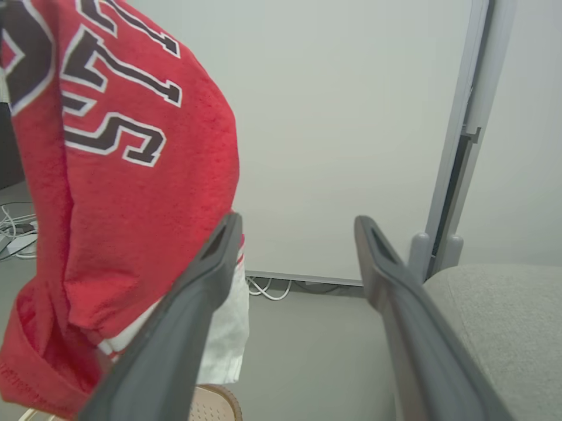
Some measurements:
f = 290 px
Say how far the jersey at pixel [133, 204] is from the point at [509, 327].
Around 36.7 centimetres.
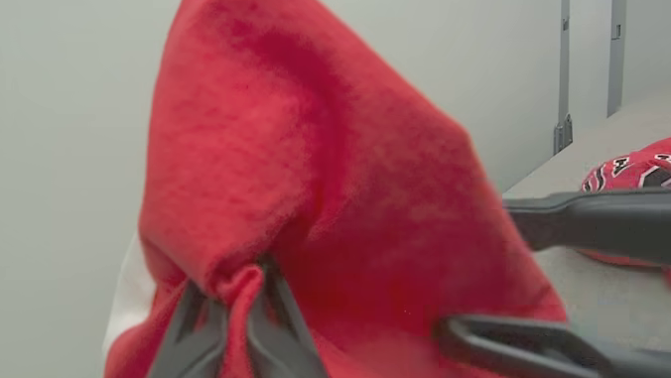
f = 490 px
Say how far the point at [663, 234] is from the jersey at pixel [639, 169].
Around 35.8 centimetres.
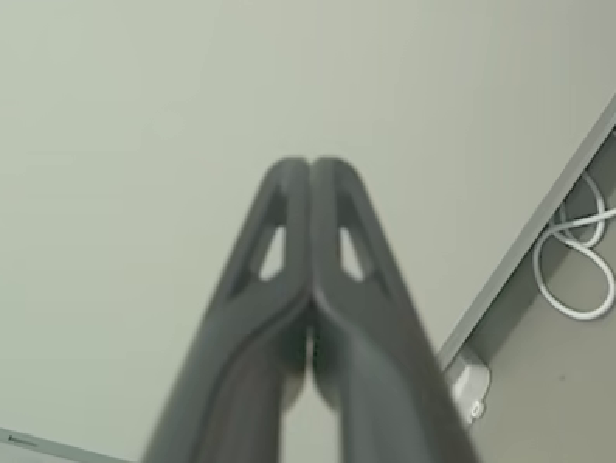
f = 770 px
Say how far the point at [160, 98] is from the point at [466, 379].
Around 50.6 centimetres.
